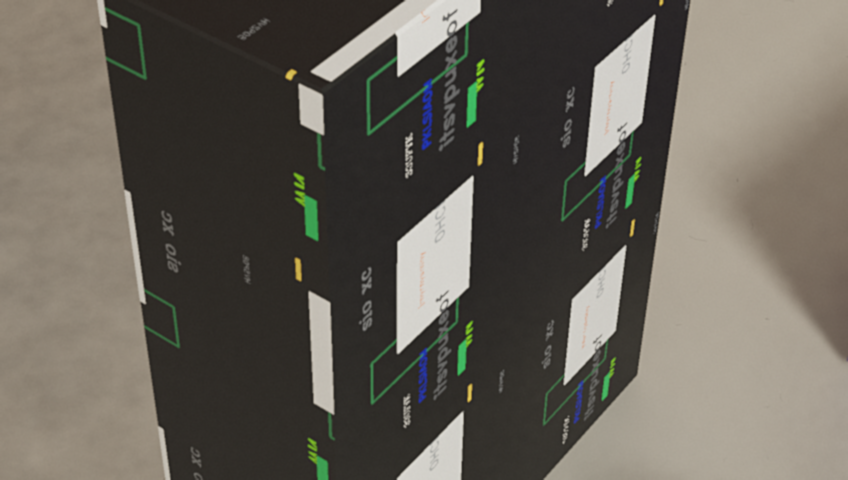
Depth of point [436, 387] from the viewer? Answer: Depth: 45.4 cm.
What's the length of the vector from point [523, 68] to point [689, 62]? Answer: My estimate is 32.9 cm.
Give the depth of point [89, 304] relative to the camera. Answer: It's 186.9 cm away.
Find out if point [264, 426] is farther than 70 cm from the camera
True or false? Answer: False
